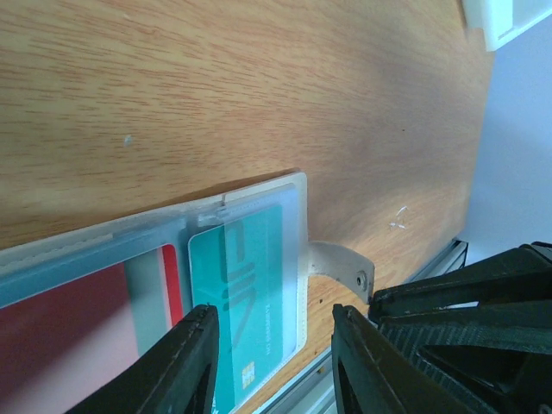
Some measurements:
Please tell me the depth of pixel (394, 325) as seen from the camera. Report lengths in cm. That's 12.9 cm.
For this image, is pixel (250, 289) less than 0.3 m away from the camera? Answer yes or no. Yes.
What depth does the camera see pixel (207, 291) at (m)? It's 0.125 m away.
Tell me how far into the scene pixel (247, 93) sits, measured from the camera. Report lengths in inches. It's about 5.3 in away.
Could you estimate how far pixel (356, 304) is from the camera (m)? Approximately 0.266 m.
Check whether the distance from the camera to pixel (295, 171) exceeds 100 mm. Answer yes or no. Yes.
